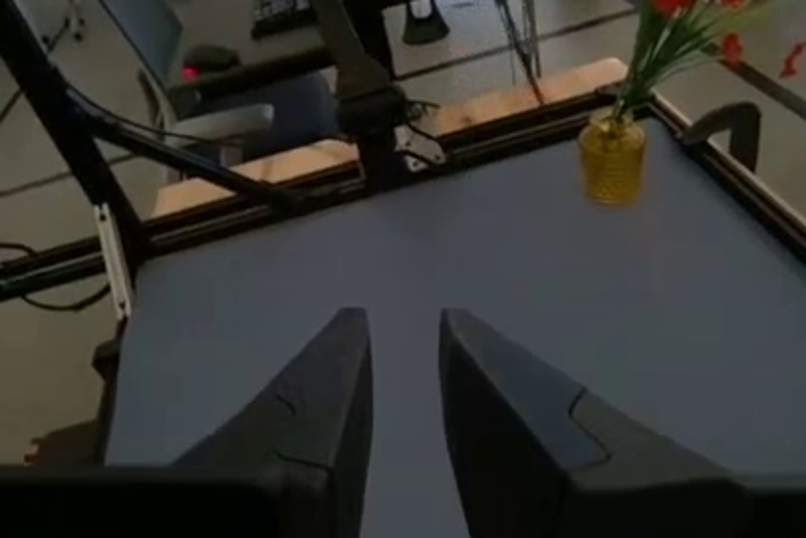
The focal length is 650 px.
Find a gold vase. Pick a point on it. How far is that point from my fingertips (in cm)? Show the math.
Where the fingertips would meet: at (409, 334), depth: about 10.9 cm
Gold vase: at (612, 137), depth: about 72.2 cm
Forward = object depth - fingertip depth = 72.2 - 10.9 = 61.3 cm
Right of the fingertips: about 28.7 cm
Down from the fingertips: about -11.5 cm
Distance = sqrt(forward^2 + right^2 + down^2) = sqrt(61.3^2 + 28.7^2 + (-11.5)^2) = 68.7 cm
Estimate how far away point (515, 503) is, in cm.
6.9
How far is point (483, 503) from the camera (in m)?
0.080
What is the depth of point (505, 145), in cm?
88.6
